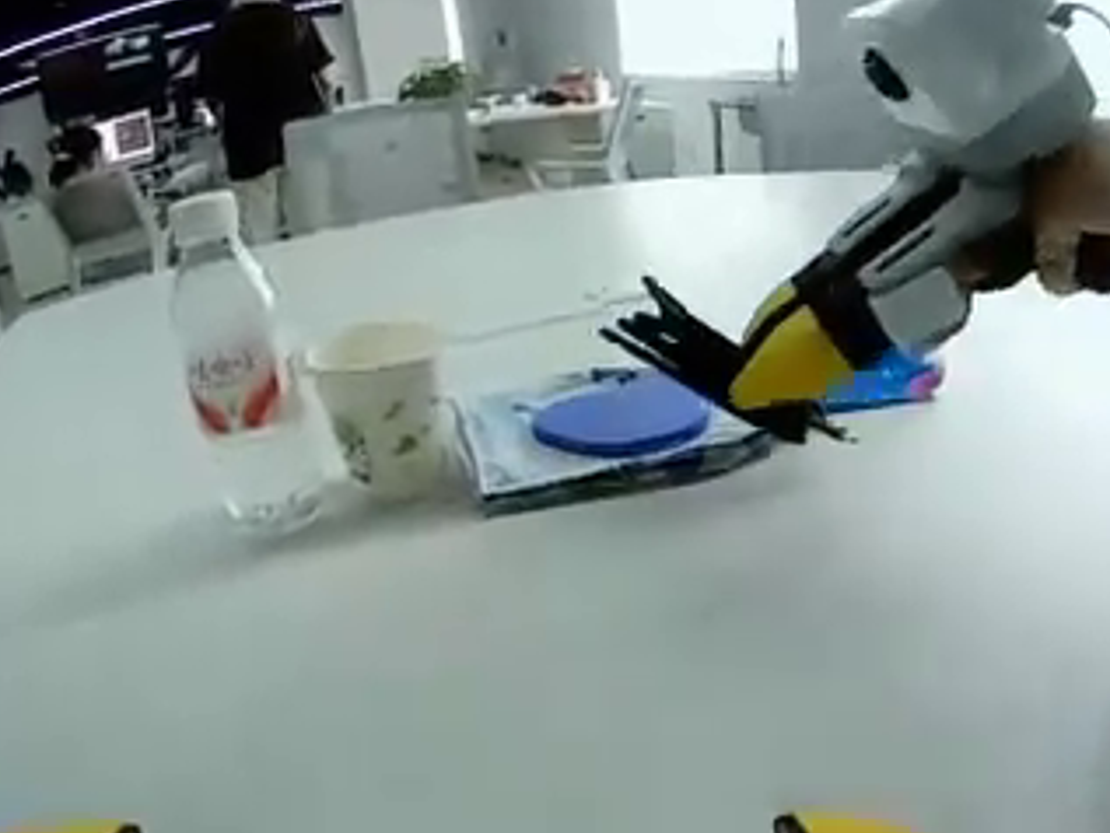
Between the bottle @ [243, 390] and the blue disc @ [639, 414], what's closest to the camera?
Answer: That's the bottle.
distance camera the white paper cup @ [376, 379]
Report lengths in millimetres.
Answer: That's 352 mm.
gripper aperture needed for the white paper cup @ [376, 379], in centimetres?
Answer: Maybe 6 cm.
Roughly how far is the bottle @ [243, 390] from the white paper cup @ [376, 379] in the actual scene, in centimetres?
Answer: Approximately 6 cm.
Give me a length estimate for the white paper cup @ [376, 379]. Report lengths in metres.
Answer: It's about 0.10 m long.
